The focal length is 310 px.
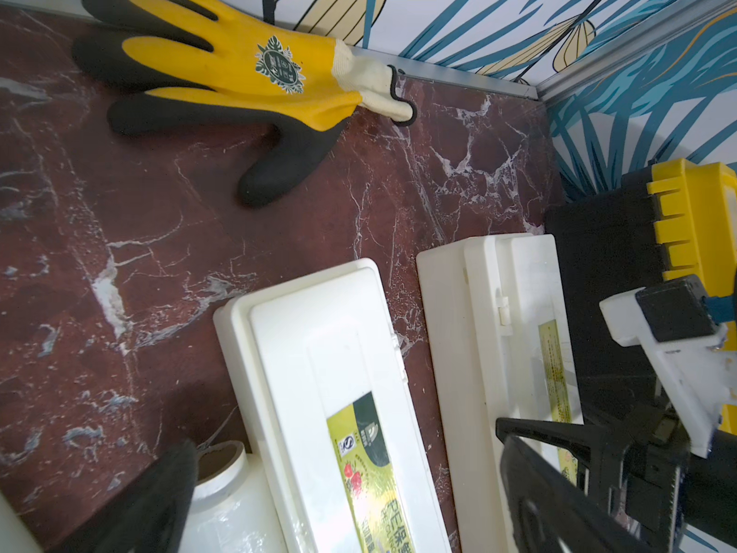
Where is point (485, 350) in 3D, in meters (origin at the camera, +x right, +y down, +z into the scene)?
(0.098, 0.059, 0.270)

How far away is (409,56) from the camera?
386mm

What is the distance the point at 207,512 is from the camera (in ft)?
0.49

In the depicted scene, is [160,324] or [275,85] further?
[275,85]

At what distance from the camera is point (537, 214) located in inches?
19.51

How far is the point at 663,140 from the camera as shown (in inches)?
20.02

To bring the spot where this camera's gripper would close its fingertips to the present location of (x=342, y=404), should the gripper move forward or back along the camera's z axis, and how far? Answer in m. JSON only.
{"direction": "forward", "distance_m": 0.060}

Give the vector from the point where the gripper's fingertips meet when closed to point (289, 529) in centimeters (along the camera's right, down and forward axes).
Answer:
(-3.3, 6.8, 5.7)

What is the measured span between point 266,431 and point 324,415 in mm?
28

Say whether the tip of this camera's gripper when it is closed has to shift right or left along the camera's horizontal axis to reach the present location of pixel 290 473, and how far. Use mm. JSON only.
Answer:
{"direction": "left", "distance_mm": 29}

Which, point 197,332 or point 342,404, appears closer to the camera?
point 342,404

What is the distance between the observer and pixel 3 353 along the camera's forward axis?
143 millimetres

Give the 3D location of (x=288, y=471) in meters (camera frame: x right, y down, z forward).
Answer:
(-0.038, 0.085, 0.143)

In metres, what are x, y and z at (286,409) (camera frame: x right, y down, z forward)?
(-0.038, 0.056, 0.138)

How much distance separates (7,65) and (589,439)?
0.39m

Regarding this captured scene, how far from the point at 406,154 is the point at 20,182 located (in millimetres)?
302

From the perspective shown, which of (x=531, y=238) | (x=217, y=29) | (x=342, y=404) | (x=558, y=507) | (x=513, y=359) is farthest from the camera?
(x=531, y=238)

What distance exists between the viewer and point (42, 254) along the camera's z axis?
0.510 ft

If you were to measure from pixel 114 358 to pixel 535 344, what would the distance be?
0.30m

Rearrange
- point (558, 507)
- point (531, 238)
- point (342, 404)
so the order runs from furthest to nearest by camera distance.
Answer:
point (531, 238), point (342, 404), point (558, 507)

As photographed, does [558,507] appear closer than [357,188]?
Yes

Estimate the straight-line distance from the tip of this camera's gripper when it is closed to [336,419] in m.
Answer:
0.06

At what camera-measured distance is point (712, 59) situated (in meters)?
0.46

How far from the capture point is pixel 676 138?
497mm

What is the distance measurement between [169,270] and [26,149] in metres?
0.09

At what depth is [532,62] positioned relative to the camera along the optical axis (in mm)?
498

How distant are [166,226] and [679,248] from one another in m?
0.51
